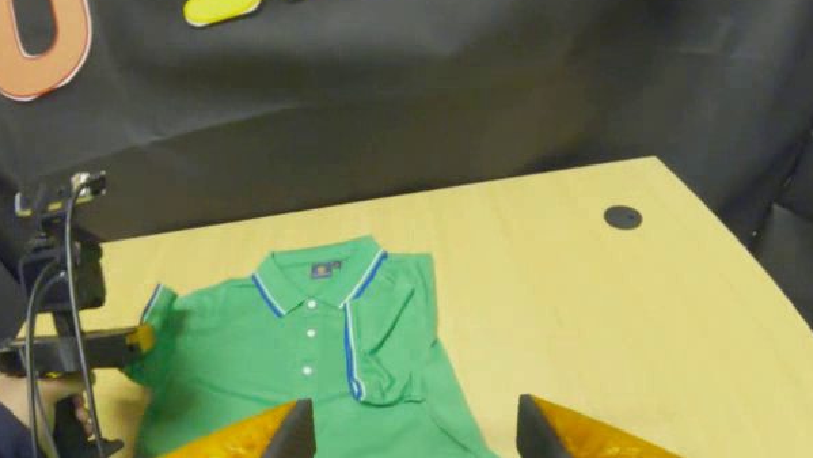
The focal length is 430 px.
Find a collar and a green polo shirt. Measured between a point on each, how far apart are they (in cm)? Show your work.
Collar: at (287, 280), depth ~ 54.2 cm
Green polo shirt: at (334, 305), depth ~ 50.1 cm
Gap across the image ~ 7.4 cm
Depth gap = 54.2 - 50.1 = 4.1 cm
Total distance = sqrt(gap across the image**2 + depth gap**2) = sqrt(7.4**2 + 4.1**2) = 8.5 cm
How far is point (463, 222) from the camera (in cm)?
60.6
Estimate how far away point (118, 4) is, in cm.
44.0
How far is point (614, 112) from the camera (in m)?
0.610
